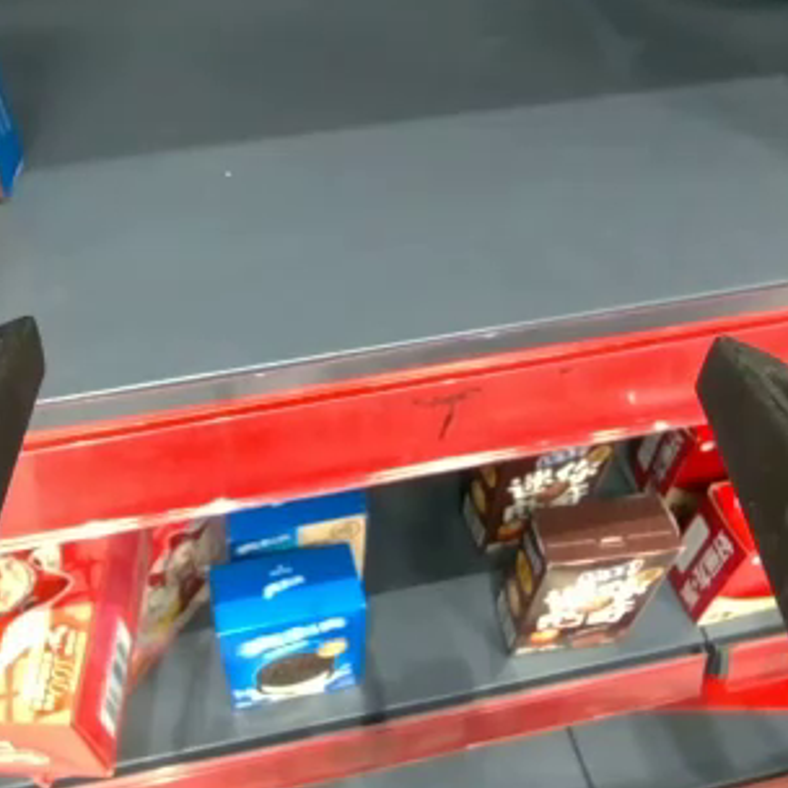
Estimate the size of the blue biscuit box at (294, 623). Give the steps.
Physical span ≈ 9.4 cm
Edges: (220, 637), (365, 610)
Apparent span = sqrt((365 - 220)^2 + (637 - 610)^2) = 147 px
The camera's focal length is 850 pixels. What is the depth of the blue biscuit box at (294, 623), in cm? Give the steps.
Distance = focal length * physical span / apparent span = 850 * 9.4 / 147 = 54.4 cm
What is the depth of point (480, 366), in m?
0.301
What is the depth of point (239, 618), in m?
0.535
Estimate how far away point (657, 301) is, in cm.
31.4
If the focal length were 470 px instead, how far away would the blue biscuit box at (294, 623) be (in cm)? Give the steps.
Distance = focal length * physical span / apparent span = 470 * 9.4 / 147 = 30.1 cm
